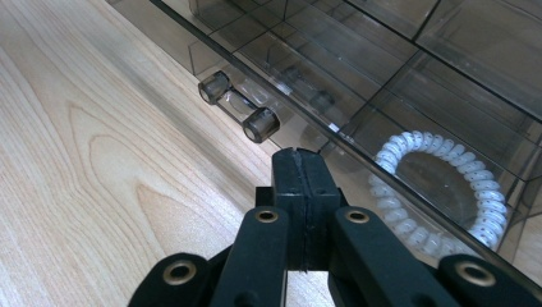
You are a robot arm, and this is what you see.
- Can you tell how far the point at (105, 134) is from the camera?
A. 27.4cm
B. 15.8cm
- B. 15.8cm
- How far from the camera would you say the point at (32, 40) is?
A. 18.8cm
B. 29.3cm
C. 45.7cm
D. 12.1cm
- A. 18.8cm
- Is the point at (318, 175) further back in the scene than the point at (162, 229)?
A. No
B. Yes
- A. No
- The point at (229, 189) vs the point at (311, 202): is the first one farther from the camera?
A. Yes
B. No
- A. Yes
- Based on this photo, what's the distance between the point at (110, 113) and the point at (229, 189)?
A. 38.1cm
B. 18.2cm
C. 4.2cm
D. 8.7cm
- D. 8.7cm
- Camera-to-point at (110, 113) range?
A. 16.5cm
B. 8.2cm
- A. 16.5cm
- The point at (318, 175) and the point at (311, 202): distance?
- 1.2cm
